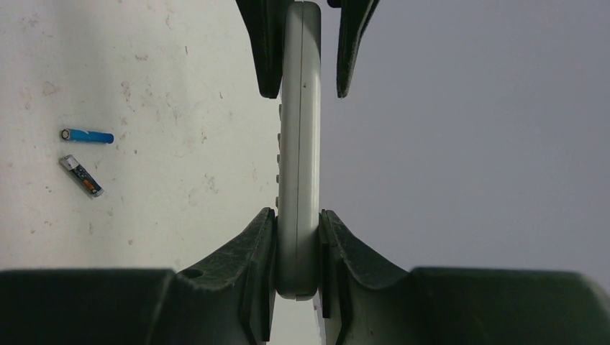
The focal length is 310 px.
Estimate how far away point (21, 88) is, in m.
0.236
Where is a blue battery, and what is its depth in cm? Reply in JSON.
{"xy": [70, 134], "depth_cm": 25.8}
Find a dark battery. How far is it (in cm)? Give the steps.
Pixel: (68, 162)
Edges: (63, 156), (100, 195)
Apparent size = sqrt((100 - 63)^2 + (195 - 156)^2) = 54 px
Real size: about 4.3 cm
Distance = focal length * real size / apparent size = 310 * 4.3 / 54 = 24.7 cm
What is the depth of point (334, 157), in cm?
79.5
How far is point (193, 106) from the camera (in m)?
0.438
